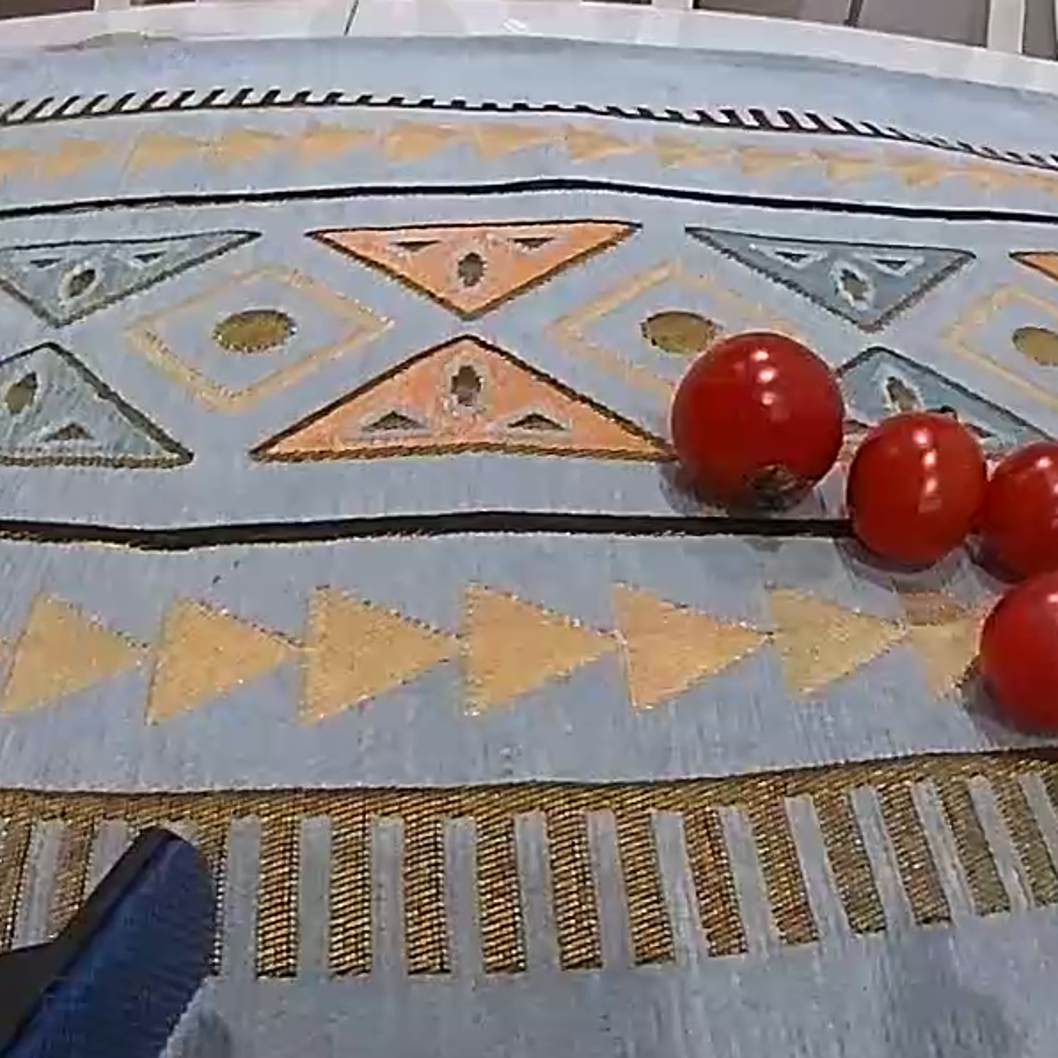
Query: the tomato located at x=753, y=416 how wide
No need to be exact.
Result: 33 mm.
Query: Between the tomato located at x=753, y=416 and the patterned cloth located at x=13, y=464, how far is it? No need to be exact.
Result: 149 mm.
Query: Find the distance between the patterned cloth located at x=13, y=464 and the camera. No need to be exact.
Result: 197 mm.
